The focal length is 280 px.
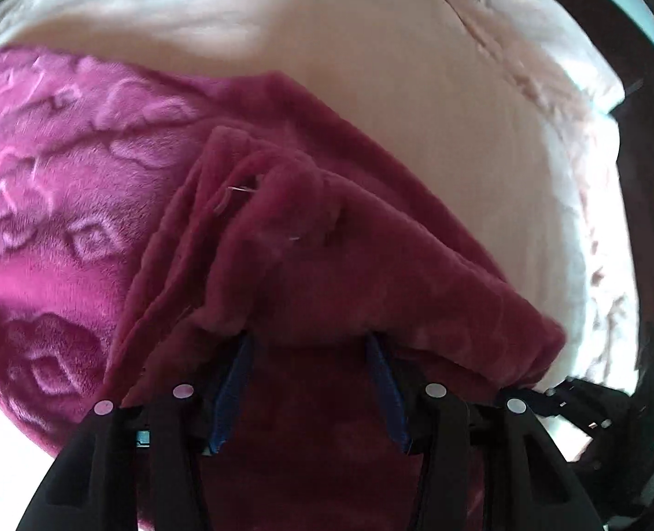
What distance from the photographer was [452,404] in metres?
0.07

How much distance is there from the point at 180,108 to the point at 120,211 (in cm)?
7.0

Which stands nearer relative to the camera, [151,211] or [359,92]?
[151,211]

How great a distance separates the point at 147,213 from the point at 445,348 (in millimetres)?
158

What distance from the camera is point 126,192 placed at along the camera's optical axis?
114mm

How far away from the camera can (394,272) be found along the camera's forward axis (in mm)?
115

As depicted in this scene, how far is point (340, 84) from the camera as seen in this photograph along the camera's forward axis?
0.21 metres

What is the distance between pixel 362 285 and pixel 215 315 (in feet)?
0.20

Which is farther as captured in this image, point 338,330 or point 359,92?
point 359,92

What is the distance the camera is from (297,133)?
157mm

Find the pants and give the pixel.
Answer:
(350, 254)

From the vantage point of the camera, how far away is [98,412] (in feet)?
0.18

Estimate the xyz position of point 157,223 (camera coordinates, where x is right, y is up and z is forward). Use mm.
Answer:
(-81, 20, 119)

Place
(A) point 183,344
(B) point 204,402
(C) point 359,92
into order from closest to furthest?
(B) point 204,402 < (A) point 183,344 < (C) point 359,92

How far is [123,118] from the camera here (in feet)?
0.39

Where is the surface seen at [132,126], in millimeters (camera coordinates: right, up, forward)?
(-109, 79, 119)

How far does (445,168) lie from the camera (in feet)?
0.74

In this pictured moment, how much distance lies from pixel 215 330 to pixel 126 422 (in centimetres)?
5.2

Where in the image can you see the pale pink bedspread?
(428,75)
